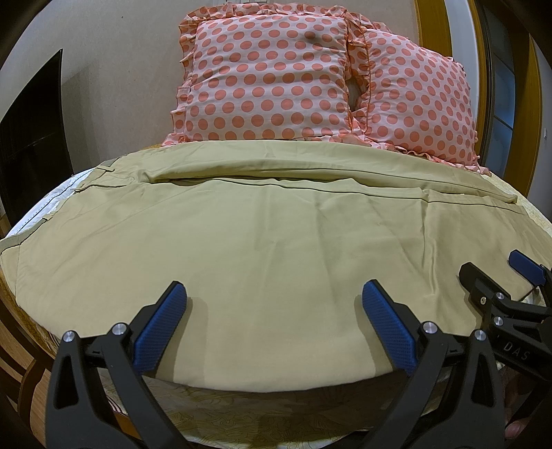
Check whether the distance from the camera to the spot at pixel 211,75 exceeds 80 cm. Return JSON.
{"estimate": false}
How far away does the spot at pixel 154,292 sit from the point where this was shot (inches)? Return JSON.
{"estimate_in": 4.4}
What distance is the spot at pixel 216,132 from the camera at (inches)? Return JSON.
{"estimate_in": 18.1}
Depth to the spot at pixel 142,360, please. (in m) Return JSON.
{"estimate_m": 0.056}
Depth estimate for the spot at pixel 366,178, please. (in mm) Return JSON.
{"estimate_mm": 247}
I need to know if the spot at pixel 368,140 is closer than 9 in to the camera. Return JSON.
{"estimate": false}
